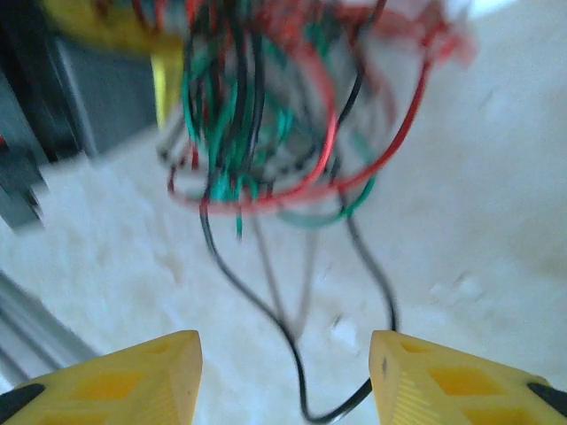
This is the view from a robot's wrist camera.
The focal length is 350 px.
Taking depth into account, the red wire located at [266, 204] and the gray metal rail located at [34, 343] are 23.4 centimetres apart.
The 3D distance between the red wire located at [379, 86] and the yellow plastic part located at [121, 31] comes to 11.2 centimetres.
